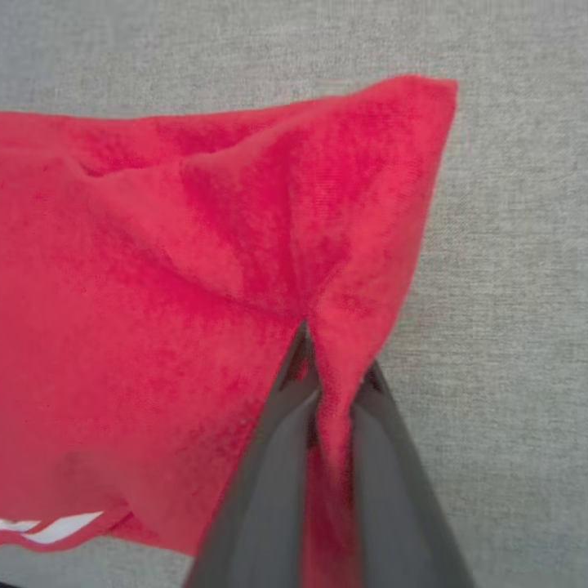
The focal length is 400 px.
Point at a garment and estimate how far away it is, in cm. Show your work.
Position in the image: (92, 262)
Edge pixels: (105, 533), (150, 118)
Apparent size = √((150 − 105)² + (533 − 118)²) = 417 px
Real size ≈ 15.5 cm
Depth = focal length × real size / apparent size = 400 × 15.5 / 417 = 14.9 cm
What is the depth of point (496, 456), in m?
0.133
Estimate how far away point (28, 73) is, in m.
0.183
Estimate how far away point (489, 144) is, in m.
0.142
